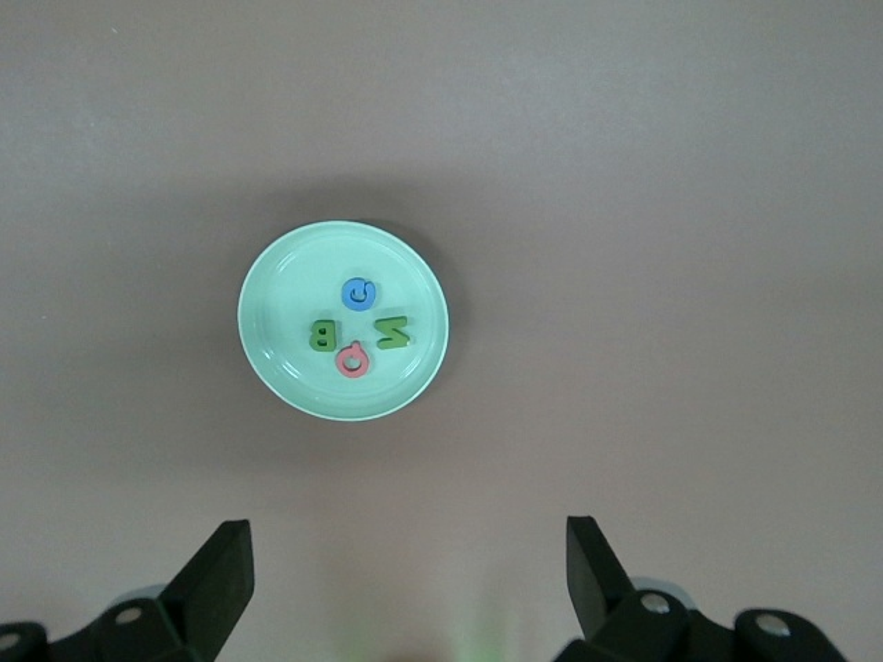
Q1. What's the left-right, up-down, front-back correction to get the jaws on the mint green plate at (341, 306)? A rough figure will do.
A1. Left: 86mm, then up: 44mm, then forward: 366mm.

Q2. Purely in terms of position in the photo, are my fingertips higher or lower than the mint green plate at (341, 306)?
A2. Lower.

